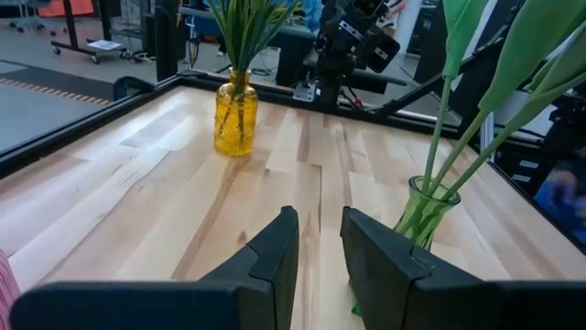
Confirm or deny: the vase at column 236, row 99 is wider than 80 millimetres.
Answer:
Nope.
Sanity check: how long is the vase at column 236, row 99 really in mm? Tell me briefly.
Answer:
Probably 127 millimetres.
